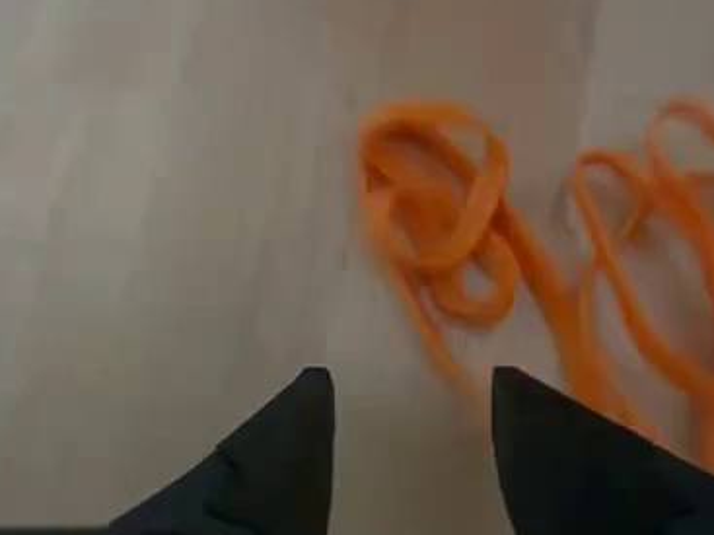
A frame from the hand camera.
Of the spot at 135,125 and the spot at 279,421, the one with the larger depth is the spot at 135,125.
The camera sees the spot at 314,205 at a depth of 0.136 m.
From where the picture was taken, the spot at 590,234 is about 0.131 m away.
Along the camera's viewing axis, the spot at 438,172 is 0.135 m out.
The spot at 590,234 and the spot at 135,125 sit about 0.102 m from each other.
